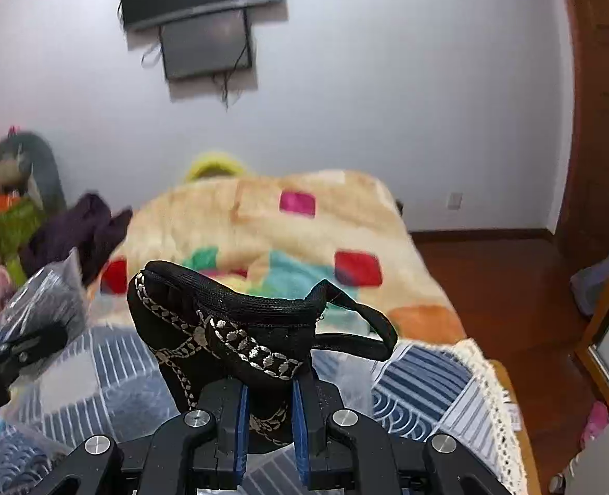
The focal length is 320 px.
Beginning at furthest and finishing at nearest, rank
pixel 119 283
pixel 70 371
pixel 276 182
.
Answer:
pixel 276 182
pixel 119 283
pixel 70 371

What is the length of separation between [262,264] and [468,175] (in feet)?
4.962

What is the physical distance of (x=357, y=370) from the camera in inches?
10.74

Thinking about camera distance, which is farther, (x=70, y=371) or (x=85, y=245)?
(x=85, y=245)

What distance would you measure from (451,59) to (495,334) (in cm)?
128.7

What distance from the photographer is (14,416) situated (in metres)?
0.192

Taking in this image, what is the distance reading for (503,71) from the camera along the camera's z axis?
4.279ft

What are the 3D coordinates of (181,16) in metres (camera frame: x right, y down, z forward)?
(-0.489, -1.036, 1.068)

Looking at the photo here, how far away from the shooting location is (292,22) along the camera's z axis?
119.1 cm

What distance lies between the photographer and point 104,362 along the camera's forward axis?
278 millimetres

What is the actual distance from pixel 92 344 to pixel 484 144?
1862mm

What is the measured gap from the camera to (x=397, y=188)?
1.612 metres

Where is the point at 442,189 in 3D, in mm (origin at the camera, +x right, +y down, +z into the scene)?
(754, -324, 1630)

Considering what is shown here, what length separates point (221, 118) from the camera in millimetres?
1383

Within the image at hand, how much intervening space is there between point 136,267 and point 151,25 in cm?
119.2

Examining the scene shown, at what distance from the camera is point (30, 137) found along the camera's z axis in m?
1.183

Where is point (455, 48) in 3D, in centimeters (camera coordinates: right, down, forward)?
(77.9, -100.6, 125.8)

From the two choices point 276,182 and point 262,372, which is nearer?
point 262,372

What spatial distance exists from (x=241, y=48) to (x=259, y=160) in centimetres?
54.9

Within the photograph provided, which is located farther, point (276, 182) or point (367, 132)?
point (367, 132)

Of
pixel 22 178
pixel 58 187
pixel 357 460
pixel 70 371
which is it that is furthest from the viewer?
pixel 58 187

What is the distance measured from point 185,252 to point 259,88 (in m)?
1.010

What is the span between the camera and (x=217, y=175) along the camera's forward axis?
147.5 centimetres
